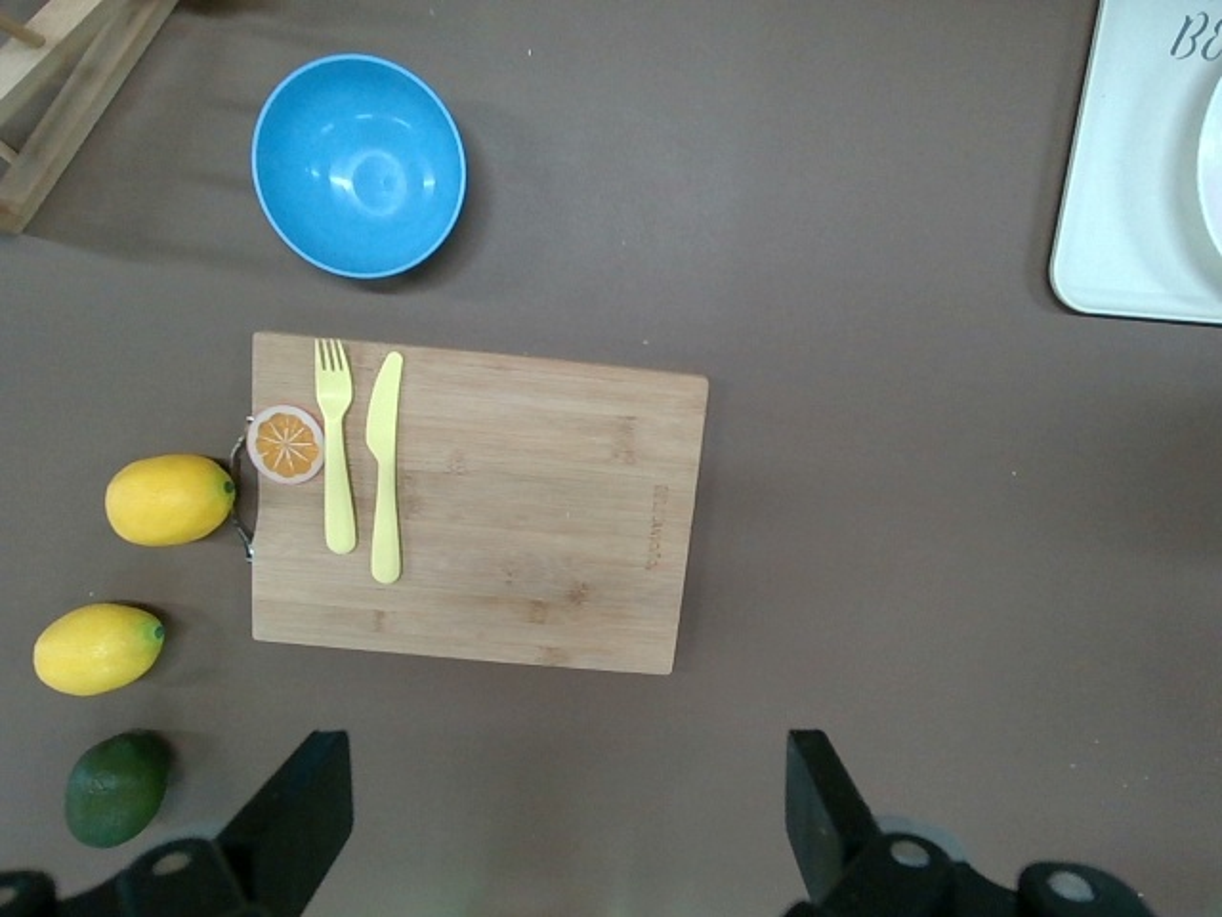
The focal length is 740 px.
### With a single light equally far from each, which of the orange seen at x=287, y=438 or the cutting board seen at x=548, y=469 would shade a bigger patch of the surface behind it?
the cutting board

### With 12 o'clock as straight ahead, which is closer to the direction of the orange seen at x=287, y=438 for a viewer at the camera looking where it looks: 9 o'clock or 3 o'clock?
9 o'clock

